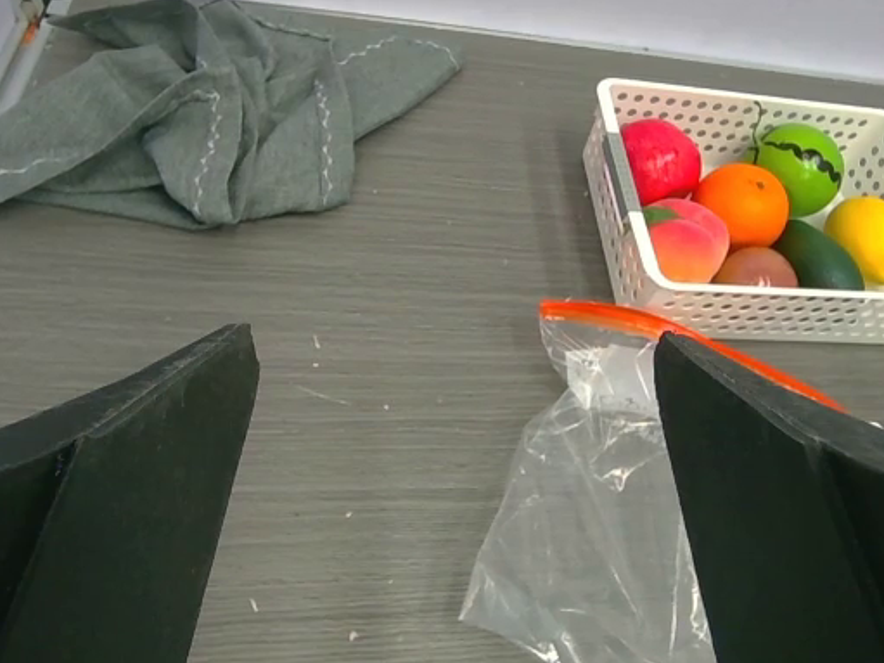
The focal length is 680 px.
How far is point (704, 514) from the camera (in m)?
0.12
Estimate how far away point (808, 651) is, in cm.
8.5
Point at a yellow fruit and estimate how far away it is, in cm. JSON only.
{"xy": [869, 227], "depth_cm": 55.6}
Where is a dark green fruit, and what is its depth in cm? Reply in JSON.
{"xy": [822, 265], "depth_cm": 52.2}
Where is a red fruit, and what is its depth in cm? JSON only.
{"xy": [665, 158], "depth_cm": 53.2}
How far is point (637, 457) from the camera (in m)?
0.46
